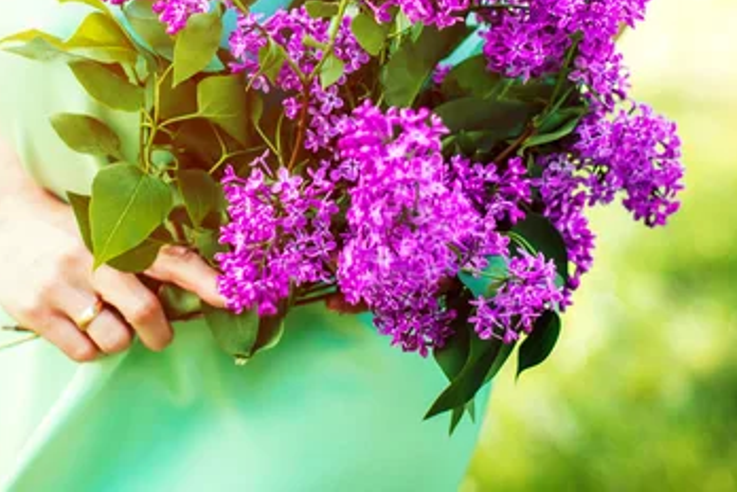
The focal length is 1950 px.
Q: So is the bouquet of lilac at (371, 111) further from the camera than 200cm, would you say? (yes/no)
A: No.
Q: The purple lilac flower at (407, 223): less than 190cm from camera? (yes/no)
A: Yes.
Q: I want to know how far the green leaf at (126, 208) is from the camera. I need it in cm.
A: Close to 121.1cm.
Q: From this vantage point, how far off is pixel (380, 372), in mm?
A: 1357mm from the camera.
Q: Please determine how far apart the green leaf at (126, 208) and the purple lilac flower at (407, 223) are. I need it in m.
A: 0.199m or so.
